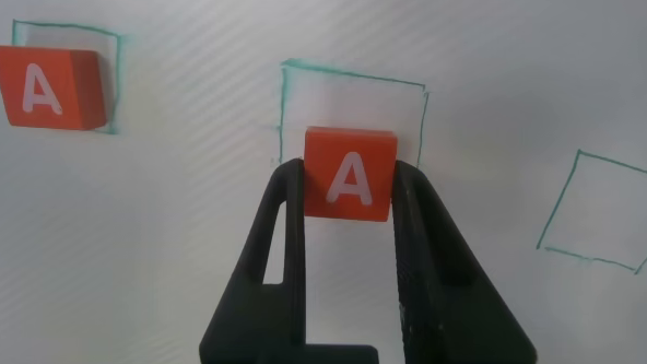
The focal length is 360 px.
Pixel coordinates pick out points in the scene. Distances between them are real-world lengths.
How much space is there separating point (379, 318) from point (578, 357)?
10.3cm

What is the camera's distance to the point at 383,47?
0.440 feet

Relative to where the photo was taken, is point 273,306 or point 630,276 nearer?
point 273,306

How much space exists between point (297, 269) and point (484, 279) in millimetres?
41

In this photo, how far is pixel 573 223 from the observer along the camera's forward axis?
154 millimetres

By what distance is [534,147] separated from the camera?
0.144 m

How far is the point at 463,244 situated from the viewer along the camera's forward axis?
3.35 inches

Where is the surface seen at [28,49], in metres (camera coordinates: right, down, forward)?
(-0.106, -0.048, 0.126)

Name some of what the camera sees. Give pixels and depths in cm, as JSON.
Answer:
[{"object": "block", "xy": [351, 175], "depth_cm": 11.4}]

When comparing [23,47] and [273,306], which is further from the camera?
[23,47]

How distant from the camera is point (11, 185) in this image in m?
0.161

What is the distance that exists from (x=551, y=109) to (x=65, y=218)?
0.713 ft

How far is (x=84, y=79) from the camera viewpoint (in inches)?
5.23

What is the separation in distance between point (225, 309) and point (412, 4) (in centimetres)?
11.9

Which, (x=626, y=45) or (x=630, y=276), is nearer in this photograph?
(x=626, y=45)

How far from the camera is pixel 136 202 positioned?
16.0cm

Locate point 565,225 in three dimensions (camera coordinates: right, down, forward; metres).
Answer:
(0.106, 0.019, 0.154)

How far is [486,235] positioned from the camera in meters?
0.157
